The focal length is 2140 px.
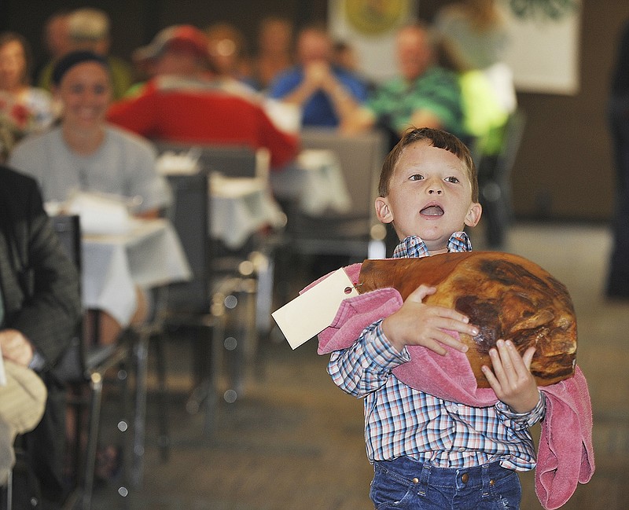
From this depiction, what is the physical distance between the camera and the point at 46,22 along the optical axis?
24078mm

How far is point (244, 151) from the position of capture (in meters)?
10.0

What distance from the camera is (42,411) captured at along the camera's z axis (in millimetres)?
4629

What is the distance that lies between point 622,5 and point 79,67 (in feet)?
52.9

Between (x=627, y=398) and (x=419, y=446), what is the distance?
6.23 meters

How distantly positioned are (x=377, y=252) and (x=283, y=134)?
1.06 m

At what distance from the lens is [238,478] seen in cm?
712

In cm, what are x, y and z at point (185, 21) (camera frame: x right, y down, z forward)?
(-147, -265, 2423)

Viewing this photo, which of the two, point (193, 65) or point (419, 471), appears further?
point (193, 65)

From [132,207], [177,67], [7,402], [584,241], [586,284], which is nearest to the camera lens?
[7,402]

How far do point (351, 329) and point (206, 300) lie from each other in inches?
207

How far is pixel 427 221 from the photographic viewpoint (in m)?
3.26

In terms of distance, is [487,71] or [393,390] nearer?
[393,390]

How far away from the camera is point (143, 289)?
24.2 feet

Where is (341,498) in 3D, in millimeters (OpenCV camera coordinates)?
(85, 766, 6711)

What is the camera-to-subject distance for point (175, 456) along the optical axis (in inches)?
301

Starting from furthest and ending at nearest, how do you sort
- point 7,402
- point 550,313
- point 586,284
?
point 586,284 → point 7,402 → point 550,313

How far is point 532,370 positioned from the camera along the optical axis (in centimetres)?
291

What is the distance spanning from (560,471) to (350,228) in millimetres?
9751

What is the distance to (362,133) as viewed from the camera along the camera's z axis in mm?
14820

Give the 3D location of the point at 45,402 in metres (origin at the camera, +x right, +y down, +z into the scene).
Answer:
(-0.66, 0.36, 5.22)

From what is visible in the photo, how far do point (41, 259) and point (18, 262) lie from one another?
0.32 ft

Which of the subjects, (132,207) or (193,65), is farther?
(193,65)
